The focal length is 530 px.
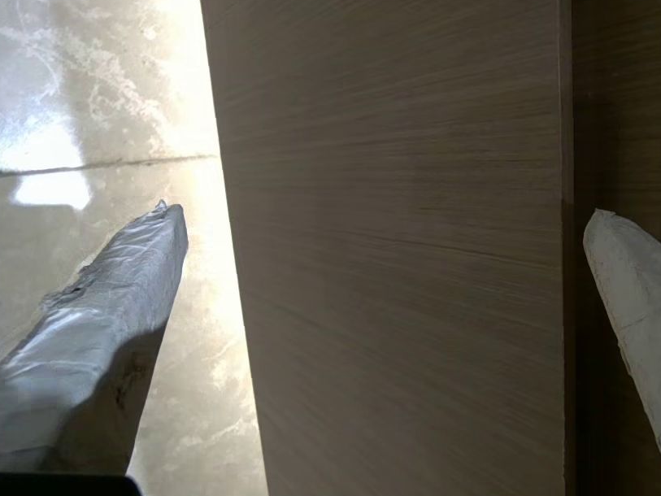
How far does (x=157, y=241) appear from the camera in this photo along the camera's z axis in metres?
0.112

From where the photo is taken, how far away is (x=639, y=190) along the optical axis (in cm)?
12.3

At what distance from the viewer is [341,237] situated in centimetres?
21.5

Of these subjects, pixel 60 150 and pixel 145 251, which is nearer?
pixel 145 251

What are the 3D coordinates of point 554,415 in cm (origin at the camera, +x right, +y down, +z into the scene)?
(6.3, 4.7, 14.5)

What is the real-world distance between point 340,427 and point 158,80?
417 mm

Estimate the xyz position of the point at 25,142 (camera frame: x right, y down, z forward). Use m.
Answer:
(-0.273, -0.094, 0.478)

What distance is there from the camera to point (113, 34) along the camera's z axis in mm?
505

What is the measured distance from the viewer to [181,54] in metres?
0.538

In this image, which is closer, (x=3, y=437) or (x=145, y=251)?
(x=3, y=437)

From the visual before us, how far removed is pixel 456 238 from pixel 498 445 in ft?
0.212

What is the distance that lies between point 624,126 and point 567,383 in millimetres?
70

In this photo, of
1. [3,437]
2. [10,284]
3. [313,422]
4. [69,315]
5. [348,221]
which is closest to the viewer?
[3,437]

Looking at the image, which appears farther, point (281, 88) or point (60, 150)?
point (60, 150)

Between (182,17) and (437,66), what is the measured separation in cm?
45.6

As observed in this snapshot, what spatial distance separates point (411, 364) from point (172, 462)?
478mm

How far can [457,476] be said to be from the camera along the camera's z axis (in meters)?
0.177

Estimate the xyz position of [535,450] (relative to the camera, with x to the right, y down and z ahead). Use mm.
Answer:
(59, 58, 148)

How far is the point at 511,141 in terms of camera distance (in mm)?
140

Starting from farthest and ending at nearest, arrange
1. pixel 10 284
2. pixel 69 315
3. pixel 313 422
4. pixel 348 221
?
1. pixel 10 284
2. pixel 313 422
3. pixel 348 221
4. pixel 69 315

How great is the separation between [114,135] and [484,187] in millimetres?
453

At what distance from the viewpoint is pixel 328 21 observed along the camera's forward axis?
0.642 feet

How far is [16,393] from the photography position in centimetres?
7.4
